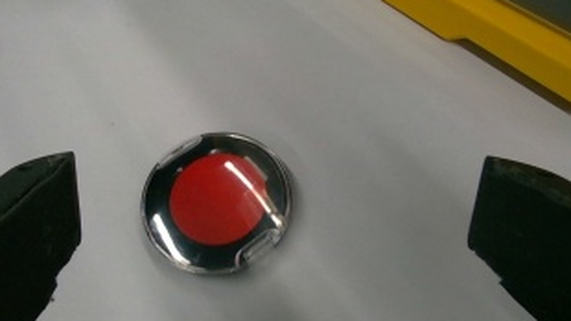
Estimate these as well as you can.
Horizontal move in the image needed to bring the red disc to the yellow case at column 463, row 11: right.
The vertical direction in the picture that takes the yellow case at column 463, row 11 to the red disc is down.
